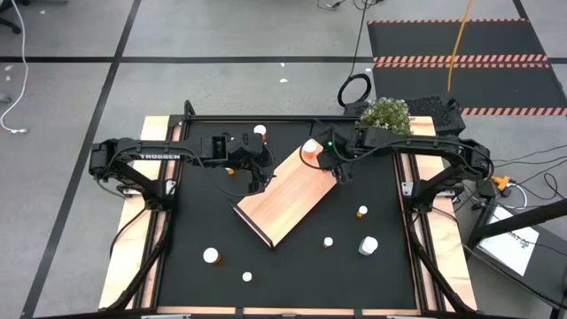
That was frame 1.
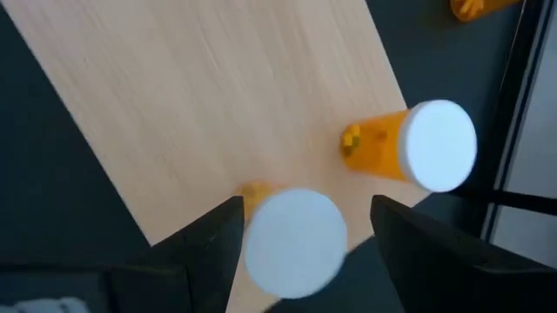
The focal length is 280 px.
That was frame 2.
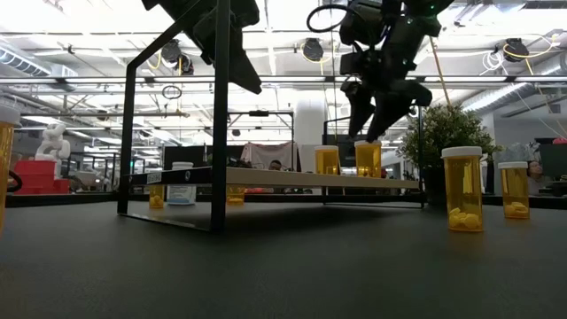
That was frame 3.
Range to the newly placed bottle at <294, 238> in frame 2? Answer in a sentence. It's roughly 0.112 m from the lens.
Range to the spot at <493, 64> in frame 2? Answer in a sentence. The spot at <493, 64> in frame 2 sits about 0.300 m away.
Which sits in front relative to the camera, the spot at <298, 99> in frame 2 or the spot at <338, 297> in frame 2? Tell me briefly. Looks like the spot at <298, 99> in frame 2.
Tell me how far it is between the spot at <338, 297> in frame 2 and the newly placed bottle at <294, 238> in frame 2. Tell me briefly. Around 0.171 m.
